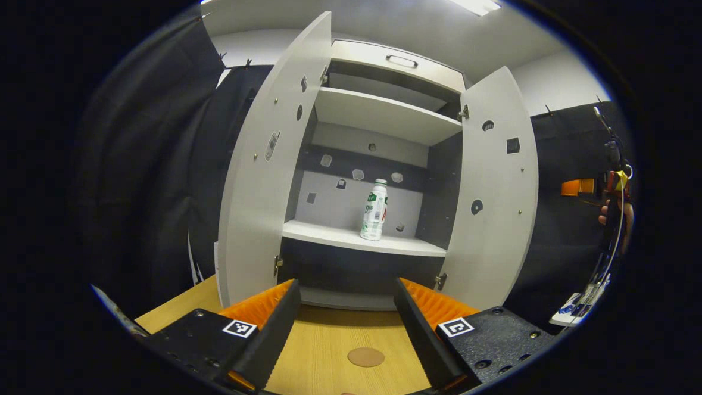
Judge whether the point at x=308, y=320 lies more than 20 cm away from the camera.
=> Yes.
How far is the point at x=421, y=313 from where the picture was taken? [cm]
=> About 9.0 cm.
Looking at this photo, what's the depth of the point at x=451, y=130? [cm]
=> About 55.2 cm.
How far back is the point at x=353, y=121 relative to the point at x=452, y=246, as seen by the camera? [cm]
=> About 19.6 cm.
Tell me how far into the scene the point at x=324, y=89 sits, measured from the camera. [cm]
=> About 45.5 cm.
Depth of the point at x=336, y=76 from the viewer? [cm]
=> About 57.3 cm.
